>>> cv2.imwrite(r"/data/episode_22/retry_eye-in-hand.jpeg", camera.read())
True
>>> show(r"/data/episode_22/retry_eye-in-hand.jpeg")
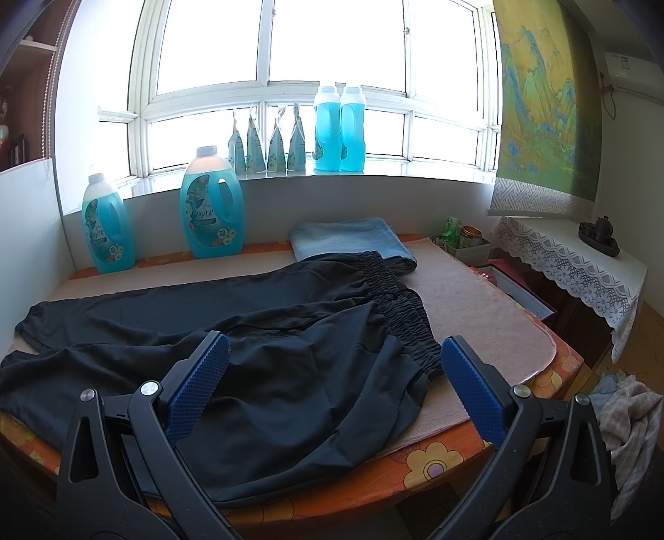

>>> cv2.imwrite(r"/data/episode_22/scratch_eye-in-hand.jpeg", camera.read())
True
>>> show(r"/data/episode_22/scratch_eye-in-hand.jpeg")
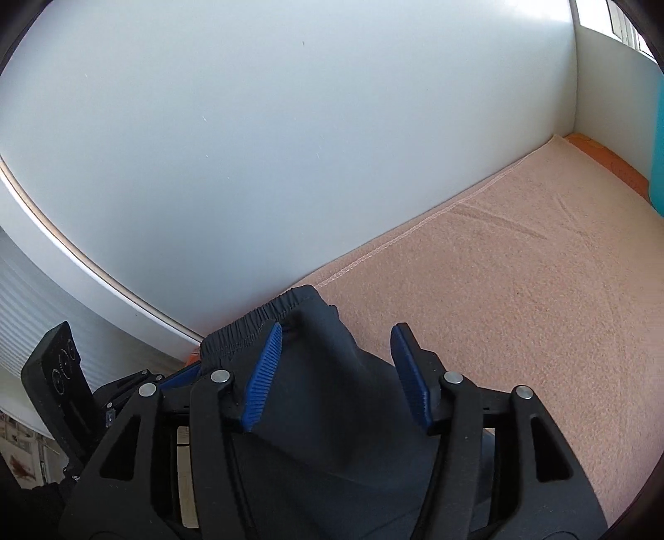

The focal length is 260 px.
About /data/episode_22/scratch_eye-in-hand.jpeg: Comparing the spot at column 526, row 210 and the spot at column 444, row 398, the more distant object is the spot at column 526, row 210.
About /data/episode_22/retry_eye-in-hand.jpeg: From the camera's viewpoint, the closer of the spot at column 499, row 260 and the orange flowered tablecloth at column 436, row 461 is the orange flowered tablecloth at column 436, row 461.
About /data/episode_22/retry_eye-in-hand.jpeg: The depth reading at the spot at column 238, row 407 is twenty-three centimetres.
